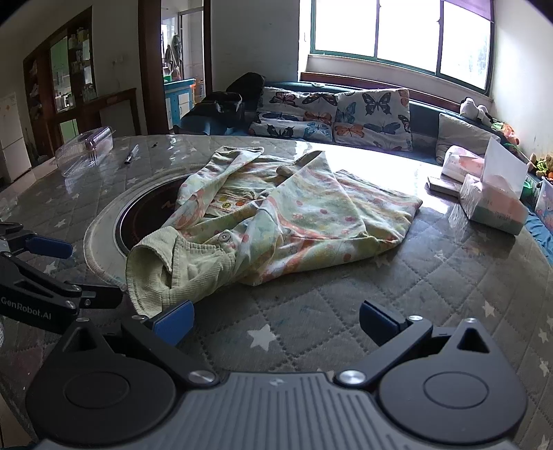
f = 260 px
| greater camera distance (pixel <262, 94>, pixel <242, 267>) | pixel <262, 94> |
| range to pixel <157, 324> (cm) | 9.0 |
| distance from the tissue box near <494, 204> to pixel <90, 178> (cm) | 80.9 |
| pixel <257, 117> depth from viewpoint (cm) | 179.8 |
